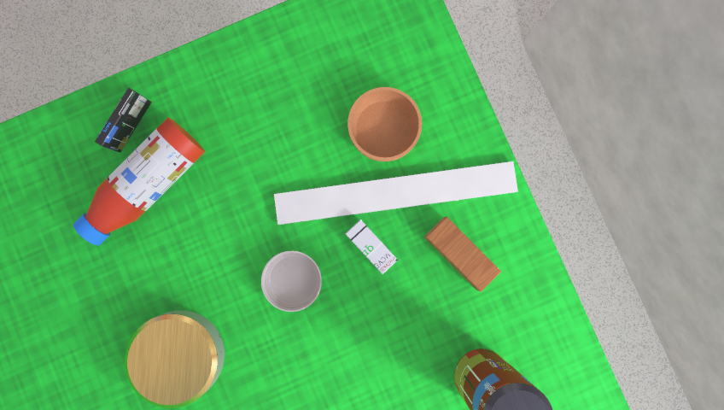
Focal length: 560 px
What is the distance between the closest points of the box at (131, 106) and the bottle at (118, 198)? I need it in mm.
Approx. 19 millimetres.

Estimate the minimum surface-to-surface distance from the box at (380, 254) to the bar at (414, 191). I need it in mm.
Approx. 6 millimetres.

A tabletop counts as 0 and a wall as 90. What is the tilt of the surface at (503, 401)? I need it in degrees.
Approx. 1°.

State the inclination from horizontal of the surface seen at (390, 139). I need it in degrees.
Approx. 0°.

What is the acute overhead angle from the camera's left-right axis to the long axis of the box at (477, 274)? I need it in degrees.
Approx. 45°.

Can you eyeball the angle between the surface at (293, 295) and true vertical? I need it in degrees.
Approx. 90°.

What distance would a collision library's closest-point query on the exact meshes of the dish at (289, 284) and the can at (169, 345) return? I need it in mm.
Approx. 59 millimetres.

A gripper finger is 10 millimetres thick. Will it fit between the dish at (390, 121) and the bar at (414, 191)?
Yes.

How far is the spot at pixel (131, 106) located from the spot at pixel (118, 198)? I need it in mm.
Approx. 89 millimetres.

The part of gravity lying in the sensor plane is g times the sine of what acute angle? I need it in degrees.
Approx. 3°.

